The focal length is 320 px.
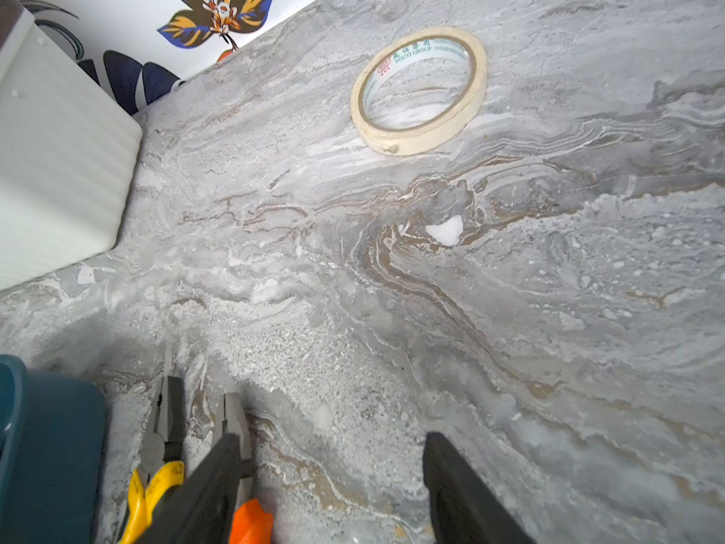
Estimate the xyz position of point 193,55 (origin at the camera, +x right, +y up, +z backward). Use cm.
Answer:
(-22.8, 27.0, -40.9)

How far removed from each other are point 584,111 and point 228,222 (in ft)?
0.866

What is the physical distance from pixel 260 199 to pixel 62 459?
21.5 cm

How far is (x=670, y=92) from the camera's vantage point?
19.2 centimetres

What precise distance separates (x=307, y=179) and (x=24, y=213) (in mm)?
234

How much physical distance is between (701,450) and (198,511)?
0.592 ft

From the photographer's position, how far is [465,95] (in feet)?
0.714

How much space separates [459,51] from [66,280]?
1.423ft

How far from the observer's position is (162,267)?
10.92 inches

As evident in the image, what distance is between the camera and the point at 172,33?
0.383 m

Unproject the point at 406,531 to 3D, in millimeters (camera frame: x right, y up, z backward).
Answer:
(20, -114, -153)

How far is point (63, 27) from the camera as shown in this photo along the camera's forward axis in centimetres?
35.1

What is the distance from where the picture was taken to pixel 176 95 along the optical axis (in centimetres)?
39.3

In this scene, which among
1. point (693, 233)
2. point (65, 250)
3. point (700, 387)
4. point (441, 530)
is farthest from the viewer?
point (65, 250)

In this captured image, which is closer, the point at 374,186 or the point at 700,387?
the point at 700,387

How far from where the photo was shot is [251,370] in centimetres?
21.0

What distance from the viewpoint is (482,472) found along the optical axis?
15.3cm

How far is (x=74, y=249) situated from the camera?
0.961ft

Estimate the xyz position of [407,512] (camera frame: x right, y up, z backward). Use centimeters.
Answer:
(2.1, -10.7, -15.5)

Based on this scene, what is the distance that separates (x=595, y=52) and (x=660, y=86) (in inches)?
1.75

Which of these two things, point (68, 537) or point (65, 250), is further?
point (65, 250)

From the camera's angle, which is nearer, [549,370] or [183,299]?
[549,370]

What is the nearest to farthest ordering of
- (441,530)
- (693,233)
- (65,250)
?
(441,530) → (693,233) → (65,250)
